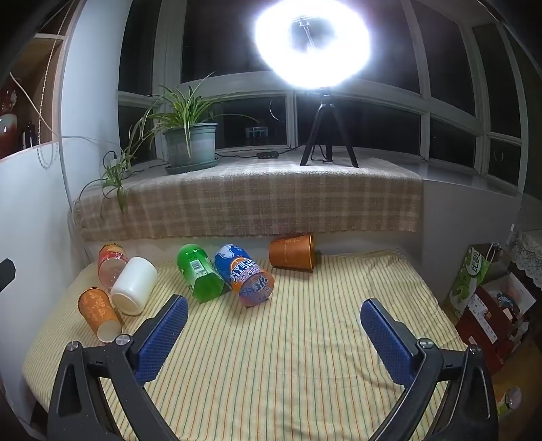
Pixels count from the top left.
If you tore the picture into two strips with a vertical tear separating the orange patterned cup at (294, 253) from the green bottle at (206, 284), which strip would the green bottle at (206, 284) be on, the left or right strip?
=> Left.
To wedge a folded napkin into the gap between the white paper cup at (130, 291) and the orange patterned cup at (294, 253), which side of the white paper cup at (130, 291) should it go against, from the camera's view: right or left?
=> Right.
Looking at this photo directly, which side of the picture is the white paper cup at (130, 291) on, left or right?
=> Left.
